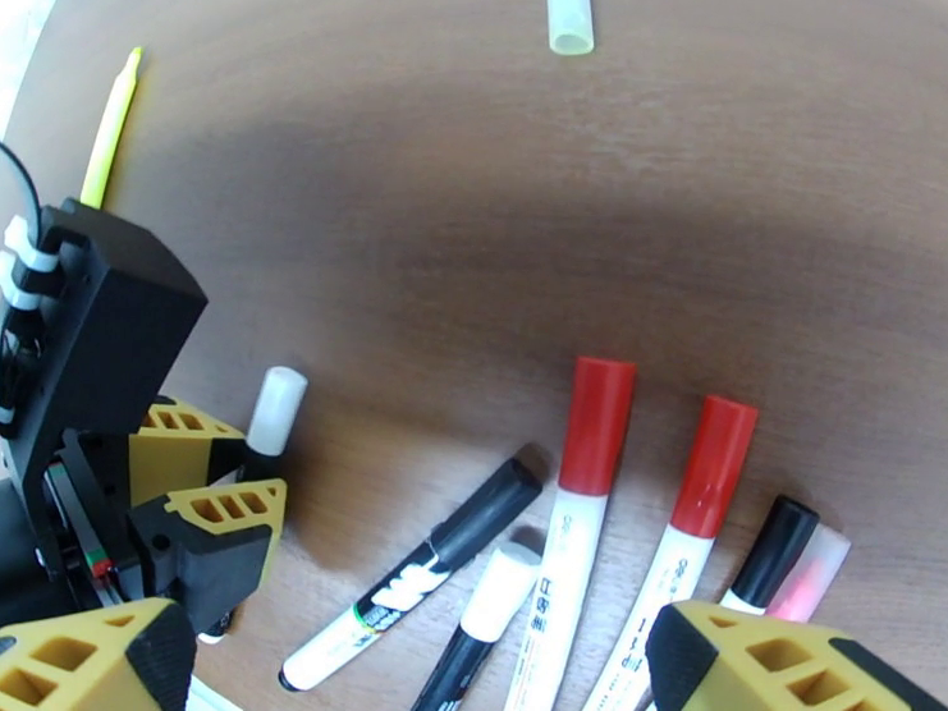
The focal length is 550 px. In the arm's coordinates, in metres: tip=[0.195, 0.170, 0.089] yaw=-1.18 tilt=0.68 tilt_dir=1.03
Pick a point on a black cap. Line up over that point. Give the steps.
Black cap: pixel (775, 547)
Spot straight below the gripper: (545, 536)
Gap right in the picture ≈ 0.069 m
Gap up in the picture ≈ -0.003 m
Picture right, in the arm's axes = (cos(yaw), sin(yaw)) = (cos(-1.18), sin(-1.18)) = (0.381, -0.925)
Picture up, in the arm's axes = (-sin(yaw), cos(yaw)) = (0.925, 0.381)
Move = gap right × picture right + gap up × picture up = 0.069 × (0.381, -0.925) + (-0.003) × (0.925, 0.381) = (0.024, -0.065) m
Goal = tip + move = (0.195, 0.170) + (0.024, -0.065) = (0.219, 0.105) m
Length of the move = √(0.024² + (-0.065)²) = 0.069 m
Lined up already (within 0.02 m)? 0.069 ≥ 0.02, so no
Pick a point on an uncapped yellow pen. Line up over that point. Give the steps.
Uncapped yellow pen: pixel (110, 127)
Spot straight below the gripper: (545, 536)
Gap right in the picture ≈ -0.265 m
Gap up in the picture ≈ 0.210 m
Picture right, in the arm's axes = (cos(yaw), sin(yaw)) = (cos(-1.18), sin(-1.18)) = (0.381, -0.925)
Picture up, in the arm's axes = (-sin(yaw), cos(yaw)) = (0.925, 0.381)
Move = gap right × picture right + gap up × picture up = -0.265 × (0.381, -0.925) + 0.210 × (0.925, 0.381) = (0.093, 0.325) m
Goal = tip + move = (0.195, 0.170) + (0.093, 0.325) = (0.288, 0.495) m
Length of the move = √(0.093² + 0.325²) = 0.338 m
Lined up already (within 0.02 m)? 0.338 ≥ 0.02, so no
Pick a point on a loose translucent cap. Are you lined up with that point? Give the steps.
Loose translucent cap: pixel (571, 5)
Spot straight below the gripper: (545, 536)
Gap right in the picture ≈ 0.020 m
Gap up in the picture ≈ 0.168 m
Picture right, in the arm's axes = (cos(yaw), sin(yaw)) = (cos(-1.18), sin(-1.18)) = (0.381, -0.925)
Picture up, in the arm's axes = (-sin(yaw), cos(yaw)) = (0.925, 0.381)
Move = gap right × picture right + gap up × picture up = 0.020 × (0.381, -0.925) + 0.168 × (0.925, 0.381) = (0.163, 0.046) m
Goal = tip + move = (0.195, 0.170) + (0.163, 0.046) = (0.358, 0.216) m
Length of the move = √(0.163² + 0.046²) = 0.169 m
Lined up (within 0.02 m)? 0.169 ≥ 0.02, so no
